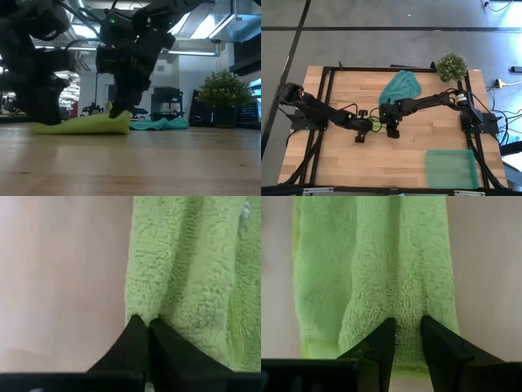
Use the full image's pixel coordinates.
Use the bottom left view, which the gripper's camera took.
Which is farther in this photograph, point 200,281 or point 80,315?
point 80,315

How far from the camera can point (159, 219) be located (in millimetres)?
109

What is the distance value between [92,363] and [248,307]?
101 millimetres

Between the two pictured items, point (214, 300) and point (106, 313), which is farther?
point (106, 313)

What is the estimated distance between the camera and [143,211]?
11.2 cm

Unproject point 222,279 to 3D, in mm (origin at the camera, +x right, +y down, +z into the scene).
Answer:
(42, -7, 102)

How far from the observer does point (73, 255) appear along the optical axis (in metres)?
0.152

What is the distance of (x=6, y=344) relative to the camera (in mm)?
169

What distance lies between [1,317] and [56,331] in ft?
0.169

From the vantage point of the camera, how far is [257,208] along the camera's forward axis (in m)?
0.114

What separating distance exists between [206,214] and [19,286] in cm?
14.0

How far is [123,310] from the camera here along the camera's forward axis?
14.1cm

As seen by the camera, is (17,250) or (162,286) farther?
(17,250)

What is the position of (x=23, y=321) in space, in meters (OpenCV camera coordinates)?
(-0.081, 0.021, 0.164)

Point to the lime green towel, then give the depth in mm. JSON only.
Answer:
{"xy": [141, 311], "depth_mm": 105}

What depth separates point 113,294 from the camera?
0.143 meters

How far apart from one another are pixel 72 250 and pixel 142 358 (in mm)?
109

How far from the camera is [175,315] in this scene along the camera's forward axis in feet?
0.352
